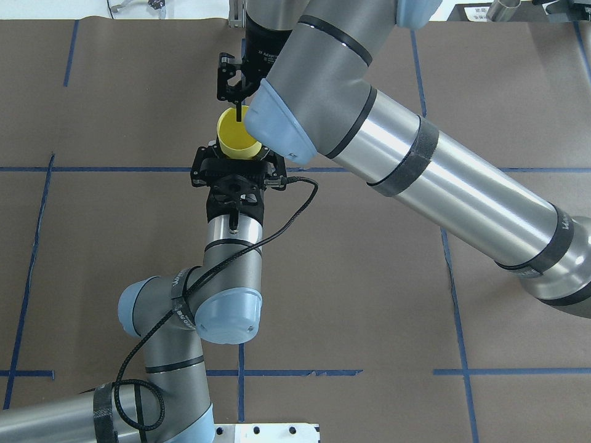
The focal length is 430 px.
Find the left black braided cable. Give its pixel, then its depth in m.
(126, 354), 0.764 m
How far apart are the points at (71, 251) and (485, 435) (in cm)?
80.9
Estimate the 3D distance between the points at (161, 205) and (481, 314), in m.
0.644
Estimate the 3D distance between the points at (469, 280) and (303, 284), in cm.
31.6
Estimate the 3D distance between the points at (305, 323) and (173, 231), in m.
0.309
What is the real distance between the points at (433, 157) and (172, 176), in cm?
60.8
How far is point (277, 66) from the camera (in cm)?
37.7
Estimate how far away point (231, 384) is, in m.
0.750
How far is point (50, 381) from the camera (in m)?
0.748
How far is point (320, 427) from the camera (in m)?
0.728
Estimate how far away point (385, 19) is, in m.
0.355
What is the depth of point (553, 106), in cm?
96.4
